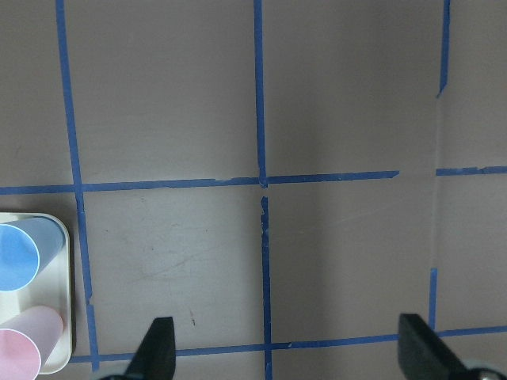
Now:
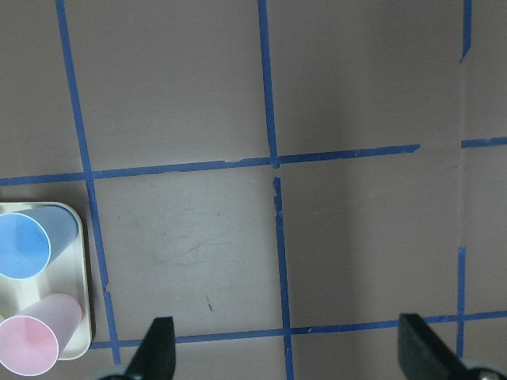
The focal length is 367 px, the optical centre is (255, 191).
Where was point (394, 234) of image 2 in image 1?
[373, 254]
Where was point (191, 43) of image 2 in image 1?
[187, 66]
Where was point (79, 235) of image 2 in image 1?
[65, 247]
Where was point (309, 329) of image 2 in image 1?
[289, 345]
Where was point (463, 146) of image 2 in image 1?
[437, 174]
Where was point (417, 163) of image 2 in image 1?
[396, 188]
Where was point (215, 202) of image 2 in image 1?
[203, 218]
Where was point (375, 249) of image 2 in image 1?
[355, 268]
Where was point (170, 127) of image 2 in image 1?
[163, 144]
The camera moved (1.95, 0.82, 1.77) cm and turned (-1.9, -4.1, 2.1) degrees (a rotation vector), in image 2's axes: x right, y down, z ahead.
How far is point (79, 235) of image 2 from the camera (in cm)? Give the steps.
Match in image 1: (65, 247)
Lens distortion: small
Corrected for the turn = (65, 247) rotated by (1.9, 4.1, -2.1) degrees = (100, 239)
Parallax in x = 100 − 79 = 21 px
Pixels from centre = 100 − 255 = -155 px
Depth = (focal length × move right − pixels from centre × move ahead) / parallax = (367 × 1.95 − (-155) × 1.77) / 21 = (715.65 − (-274.35)) / 21 = 990 / 21 = 47.1 cm
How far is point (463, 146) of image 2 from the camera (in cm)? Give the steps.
Match in image 1: (437, 174)
Lens distortion: small
Corrected for the turn = (437, 174) rotated by (1.9, 4.1, -2.1) degrees = (470, 153)
Parallax in x = 470 − 463 = 7 px, too small to triangulate
Estimated depth ≈ 46.6 cm
